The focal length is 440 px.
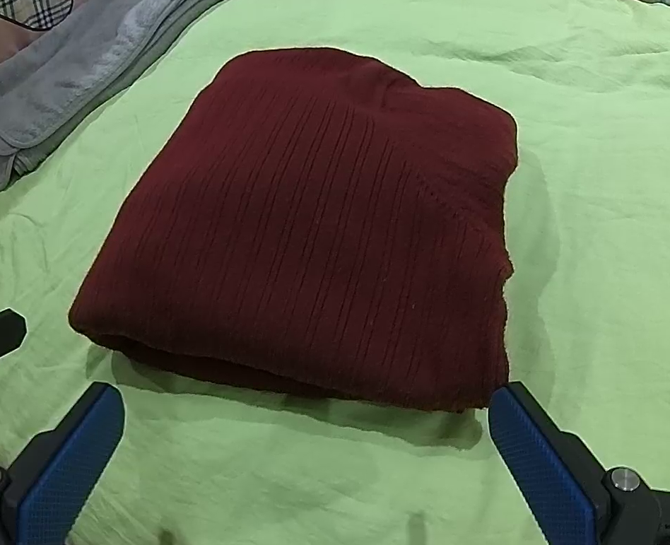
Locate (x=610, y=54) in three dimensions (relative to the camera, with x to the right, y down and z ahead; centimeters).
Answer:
(27.9, -21.2, 32.8)

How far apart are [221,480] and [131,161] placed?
32.3 centimetres

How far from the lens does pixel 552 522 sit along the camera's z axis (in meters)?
0.075

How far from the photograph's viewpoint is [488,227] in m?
0.209

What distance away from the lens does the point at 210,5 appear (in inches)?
21.95

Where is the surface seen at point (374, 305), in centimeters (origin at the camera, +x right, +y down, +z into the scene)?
(1.8, 1.5, 20.0)

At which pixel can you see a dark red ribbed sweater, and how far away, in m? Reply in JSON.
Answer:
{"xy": [310, 233], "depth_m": 0.210}

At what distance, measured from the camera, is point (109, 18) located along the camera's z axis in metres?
0.553

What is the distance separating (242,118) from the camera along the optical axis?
0.839ft

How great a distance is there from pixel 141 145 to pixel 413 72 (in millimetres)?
280

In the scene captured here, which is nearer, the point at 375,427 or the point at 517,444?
the point at 517,444

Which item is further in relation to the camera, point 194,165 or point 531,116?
point 531,116

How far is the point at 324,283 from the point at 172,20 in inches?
21.27

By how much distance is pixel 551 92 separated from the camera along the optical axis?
332 millimetres

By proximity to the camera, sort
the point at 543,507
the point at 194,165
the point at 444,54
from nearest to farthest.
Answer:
the point at 543,507 < the point at 194,165 < the point at 444,54

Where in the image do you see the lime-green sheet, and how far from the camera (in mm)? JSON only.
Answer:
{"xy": [663, 254], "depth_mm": 210}

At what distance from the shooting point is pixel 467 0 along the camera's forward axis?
0.419m

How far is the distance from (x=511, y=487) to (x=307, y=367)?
11.0 centimetres

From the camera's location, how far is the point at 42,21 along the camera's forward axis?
530 millimetres
